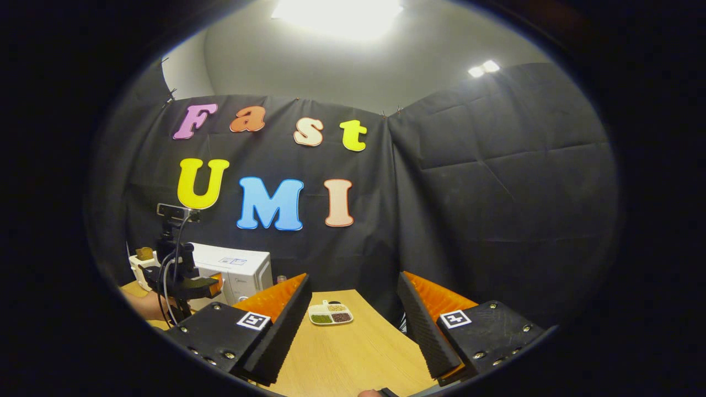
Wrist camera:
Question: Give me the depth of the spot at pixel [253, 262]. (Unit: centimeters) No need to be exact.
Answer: 49 centimeters

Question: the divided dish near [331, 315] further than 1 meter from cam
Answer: no

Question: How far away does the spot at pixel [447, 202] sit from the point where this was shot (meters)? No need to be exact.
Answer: 0.68 meters

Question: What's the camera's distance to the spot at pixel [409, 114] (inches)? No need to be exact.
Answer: 38 inches

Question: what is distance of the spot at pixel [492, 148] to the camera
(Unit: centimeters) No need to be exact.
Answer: 49 centimeters

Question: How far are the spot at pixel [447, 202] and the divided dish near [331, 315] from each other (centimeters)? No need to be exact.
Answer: 69 centimeters

